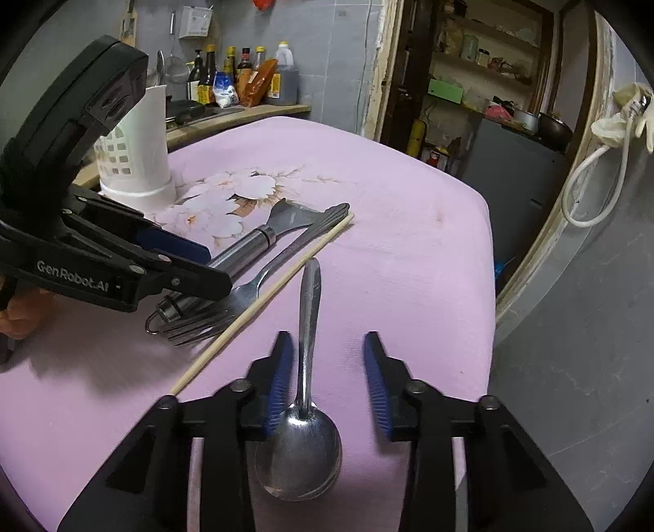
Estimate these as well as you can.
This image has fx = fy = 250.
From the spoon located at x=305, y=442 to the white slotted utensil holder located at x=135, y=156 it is 27.0 centimetres.
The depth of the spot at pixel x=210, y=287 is 13.2 centimetres.
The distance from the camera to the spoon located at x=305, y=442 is 9.0 centimetres.
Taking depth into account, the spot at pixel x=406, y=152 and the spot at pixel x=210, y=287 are 176.1 centimetres apart.
